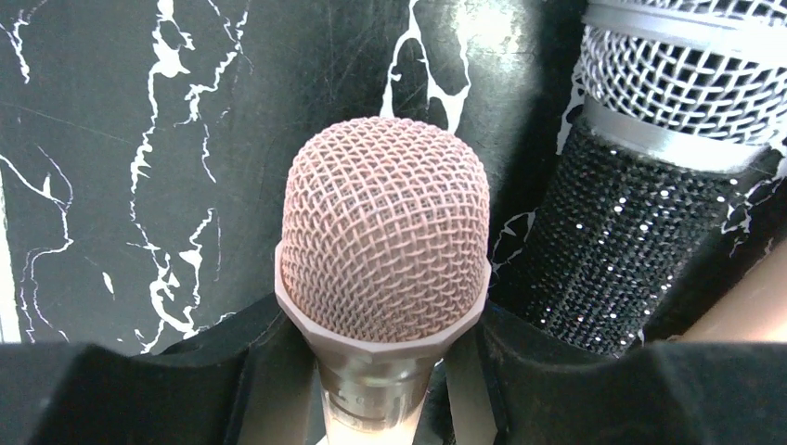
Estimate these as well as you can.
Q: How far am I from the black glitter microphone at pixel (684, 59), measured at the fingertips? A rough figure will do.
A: 11 cm.
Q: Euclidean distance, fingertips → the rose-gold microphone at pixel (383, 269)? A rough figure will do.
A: 7 cm.
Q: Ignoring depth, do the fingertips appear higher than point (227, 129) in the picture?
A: No.
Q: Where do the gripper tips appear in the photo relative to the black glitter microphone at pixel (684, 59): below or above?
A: Below.
